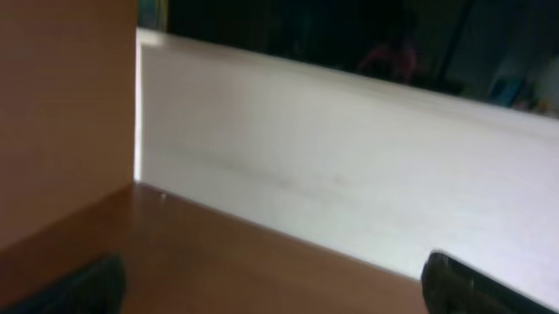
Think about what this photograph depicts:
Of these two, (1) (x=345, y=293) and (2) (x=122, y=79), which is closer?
(1) (x=345, y=293)

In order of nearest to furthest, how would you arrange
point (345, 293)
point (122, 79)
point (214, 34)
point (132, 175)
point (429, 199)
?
1. point (345, 293)
2. point (429, 199)
3. point (122, 79)
4. point (132, 175)
5. point (214, 34)

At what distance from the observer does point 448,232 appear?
0.625m

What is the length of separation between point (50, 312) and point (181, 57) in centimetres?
70.6

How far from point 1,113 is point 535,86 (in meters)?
1.473

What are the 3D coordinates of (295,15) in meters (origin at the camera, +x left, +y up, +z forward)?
(-0.065, 0.565, 1.218)

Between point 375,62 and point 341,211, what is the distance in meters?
0.745

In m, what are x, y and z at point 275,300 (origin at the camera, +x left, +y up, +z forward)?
(0.008, -0.251, 0.532)

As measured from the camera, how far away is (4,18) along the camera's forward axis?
0.446 meters

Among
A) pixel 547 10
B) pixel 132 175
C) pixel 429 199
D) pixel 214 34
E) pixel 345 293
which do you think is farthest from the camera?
pixel 214 34

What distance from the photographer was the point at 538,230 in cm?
57.1

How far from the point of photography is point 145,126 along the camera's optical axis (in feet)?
2.577

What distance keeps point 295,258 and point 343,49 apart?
880mm

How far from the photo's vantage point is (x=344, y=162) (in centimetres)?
64.9

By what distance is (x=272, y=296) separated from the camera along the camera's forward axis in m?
0.539

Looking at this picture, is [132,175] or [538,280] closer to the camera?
[538,280]

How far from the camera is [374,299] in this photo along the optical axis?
1.897 ft

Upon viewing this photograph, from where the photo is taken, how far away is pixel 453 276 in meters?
0.079

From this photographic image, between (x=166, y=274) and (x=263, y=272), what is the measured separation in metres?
0.178

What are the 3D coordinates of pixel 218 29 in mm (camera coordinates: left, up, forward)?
(256, 537, 1283)

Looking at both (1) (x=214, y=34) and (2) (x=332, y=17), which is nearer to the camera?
(2) (x=332, y=17)

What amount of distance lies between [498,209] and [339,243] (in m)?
0.324

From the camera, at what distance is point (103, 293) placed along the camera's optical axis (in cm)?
8.3
